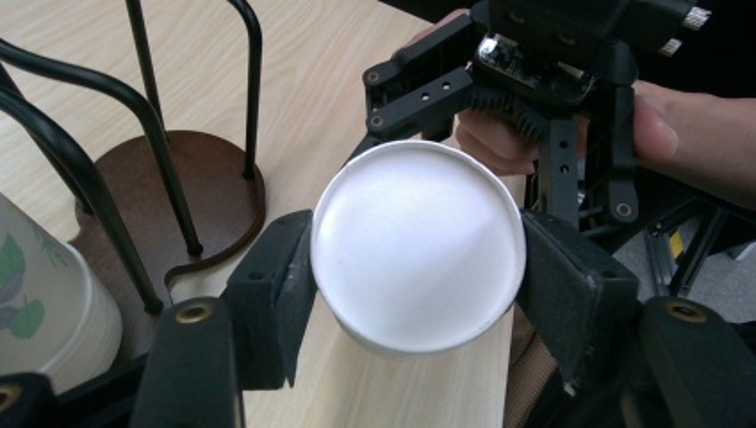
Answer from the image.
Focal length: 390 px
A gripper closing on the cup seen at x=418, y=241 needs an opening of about 4.9 cm.
